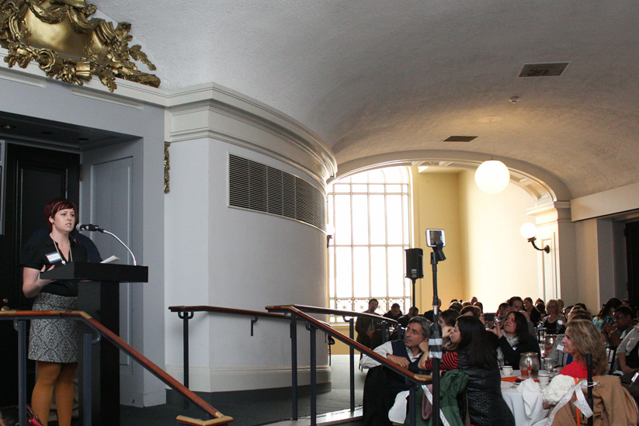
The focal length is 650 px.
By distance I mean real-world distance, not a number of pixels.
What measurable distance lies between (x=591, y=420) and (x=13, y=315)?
2.96 meters

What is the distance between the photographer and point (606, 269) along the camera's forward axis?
12.4m

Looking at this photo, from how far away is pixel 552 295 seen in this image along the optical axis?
13343 millimetres

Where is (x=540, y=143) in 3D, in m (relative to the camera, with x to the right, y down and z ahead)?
(3.70, -1.16, 11.30)

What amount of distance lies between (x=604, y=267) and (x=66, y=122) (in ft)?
34.5

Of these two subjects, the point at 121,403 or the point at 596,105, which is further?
the point at 596,105

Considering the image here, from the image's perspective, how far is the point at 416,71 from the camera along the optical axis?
7598 mm

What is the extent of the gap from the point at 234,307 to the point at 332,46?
8.97 ft

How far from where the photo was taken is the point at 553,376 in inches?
176

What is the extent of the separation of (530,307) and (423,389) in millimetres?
6955

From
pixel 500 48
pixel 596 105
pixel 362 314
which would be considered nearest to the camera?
pixel 362 314

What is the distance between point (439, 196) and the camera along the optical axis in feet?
60.9

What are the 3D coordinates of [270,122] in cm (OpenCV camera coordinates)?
(-47, -86, 630)

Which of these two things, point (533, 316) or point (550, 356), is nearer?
point (550, 356)

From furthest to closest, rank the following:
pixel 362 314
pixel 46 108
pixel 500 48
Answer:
1. pixel 500 48
2. pixel 362 314
3. pixel 46 108

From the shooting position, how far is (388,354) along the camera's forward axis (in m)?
4.83

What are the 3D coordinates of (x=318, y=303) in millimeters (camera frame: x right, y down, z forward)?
(-11, 1015, 7286)

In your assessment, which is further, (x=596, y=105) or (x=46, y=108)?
(x=596, y=105)

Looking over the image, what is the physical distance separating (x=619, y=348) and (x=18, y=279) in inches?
210

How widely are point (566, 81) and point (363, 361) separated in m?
4.87

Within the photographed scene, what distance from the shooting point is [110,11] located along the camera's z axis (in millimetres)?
5371

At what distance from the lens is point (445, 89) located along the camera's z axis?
8.42m

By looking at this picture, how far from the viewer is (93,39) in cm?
522
